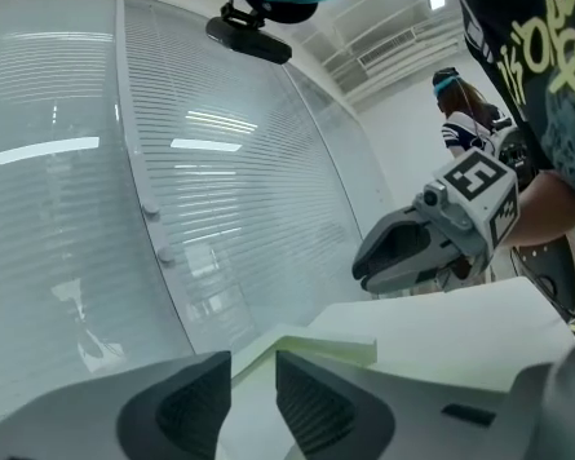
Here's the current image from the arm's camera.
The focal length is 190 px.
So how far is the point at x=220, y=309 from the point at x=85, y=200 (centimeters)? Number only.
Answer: 35
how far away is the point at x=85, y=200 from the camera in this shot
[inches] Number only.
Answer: 10
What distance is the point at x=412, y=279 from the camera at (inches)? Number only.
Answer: 7
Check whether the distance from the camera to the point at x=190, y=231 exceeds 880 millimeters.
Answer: No.
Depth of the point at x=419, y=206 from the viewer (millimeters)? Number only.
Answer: 219
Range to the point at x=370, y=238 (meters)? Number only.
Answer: 0.23
